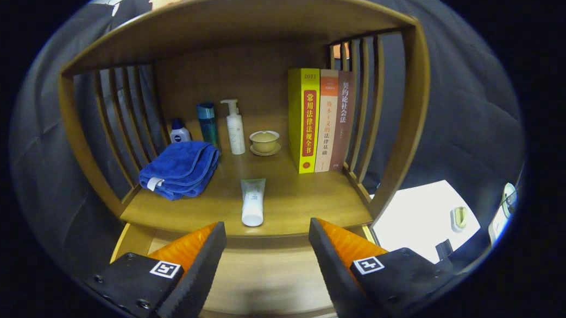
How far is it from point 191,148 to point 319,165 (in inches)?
13.23

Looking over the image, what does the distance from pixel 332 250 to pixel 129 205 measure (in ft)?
1.56

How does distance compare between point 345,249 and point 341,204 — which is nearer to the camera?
point 345,249

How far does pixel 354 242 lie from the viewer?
4.02 inches

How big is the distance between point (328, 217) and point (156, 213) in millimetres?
374

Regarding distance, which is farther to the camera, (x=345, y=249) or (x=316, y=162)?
(x=316, y=162)

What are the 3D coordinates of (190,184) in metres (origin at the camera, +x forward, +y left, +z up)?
(0.341, 0.196, -0.065)

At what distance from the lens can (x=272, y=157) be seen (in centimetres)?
52.3

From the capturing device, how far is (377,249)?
0.09 meters

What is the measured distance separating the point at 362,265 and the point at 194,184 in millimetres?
364

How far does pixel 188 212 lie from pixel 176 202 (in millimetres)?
53

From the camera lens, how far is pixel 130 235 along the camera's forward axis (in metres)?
0.26

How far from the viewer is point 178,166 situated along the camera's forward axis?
369 mm

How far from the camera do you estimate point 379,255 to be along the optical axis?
0.240ft

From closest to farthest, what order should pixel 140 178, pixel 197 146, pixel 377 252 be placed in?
pixel 377 252 → pixel 140 178 → pixel 197 146

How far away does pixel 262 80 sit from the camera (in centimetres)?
45.7

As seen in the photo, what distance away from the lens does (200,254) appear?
8.8 cm

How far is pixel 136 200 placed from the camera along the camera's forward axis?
33.2 cm

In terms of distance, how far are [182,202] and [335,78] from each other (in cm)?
45.7

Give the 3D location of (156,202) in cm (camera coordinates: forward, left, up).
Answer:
(33.9, 30.1, -12.3)

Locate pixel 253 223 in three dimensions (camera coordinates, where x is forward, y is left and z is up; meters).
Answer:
(0.301, 0.050, -0.136)

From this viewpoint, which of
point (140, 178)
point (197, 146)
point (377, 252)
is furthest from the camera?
point (197, 146)

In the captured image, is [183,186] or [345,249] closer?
[345,249]
